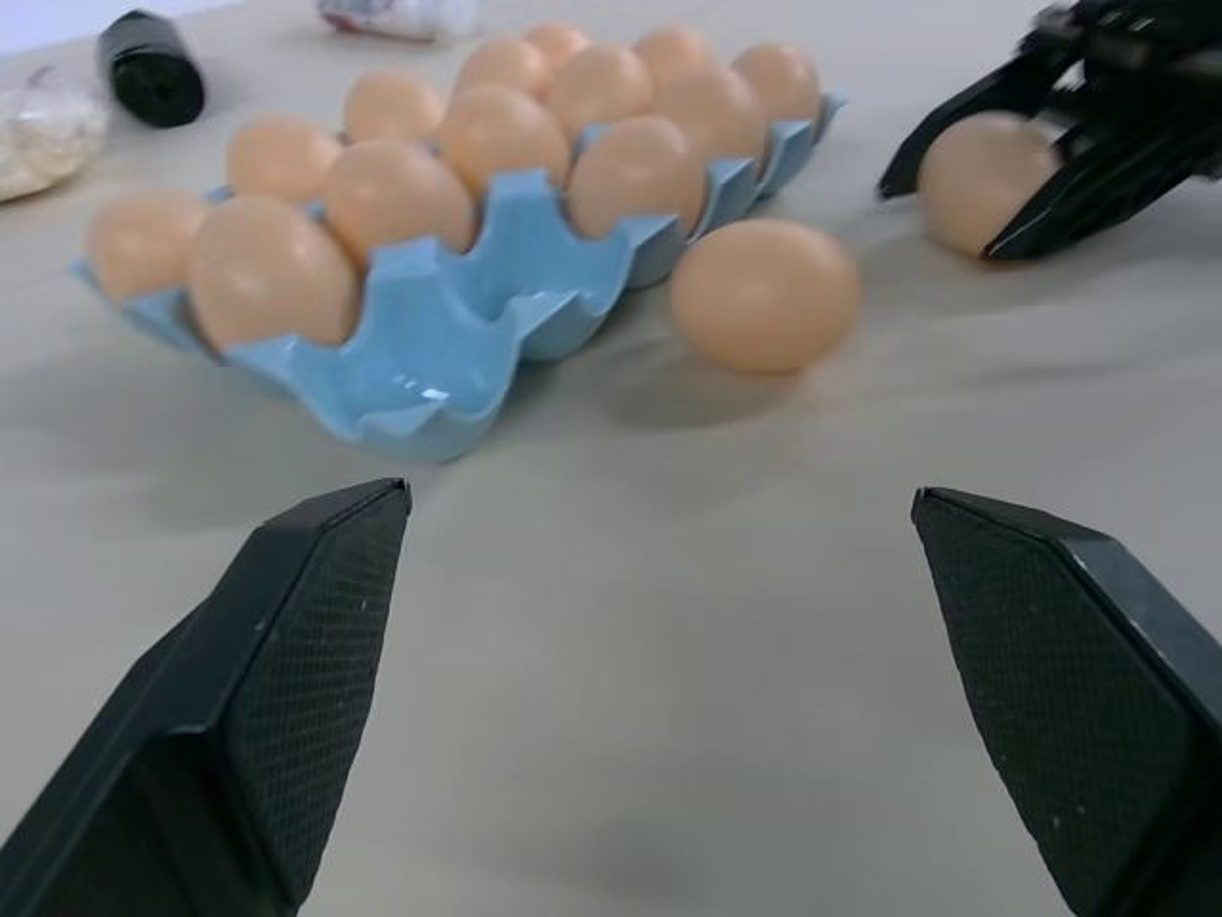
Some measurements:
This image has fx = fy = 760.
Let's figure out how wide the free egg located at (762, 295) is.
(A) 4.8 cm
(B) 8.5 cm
(A) 4.8 cm

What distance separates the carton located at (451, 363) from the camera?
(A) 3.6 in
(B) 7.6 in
(B) 7.6 in

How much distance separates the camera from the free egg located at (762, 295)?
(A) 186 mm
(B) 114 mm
(A) 186 mm

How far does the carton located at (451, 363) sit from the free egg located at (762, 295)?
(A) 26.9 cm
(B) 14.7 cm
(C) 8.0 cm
(C) 8.0 cm

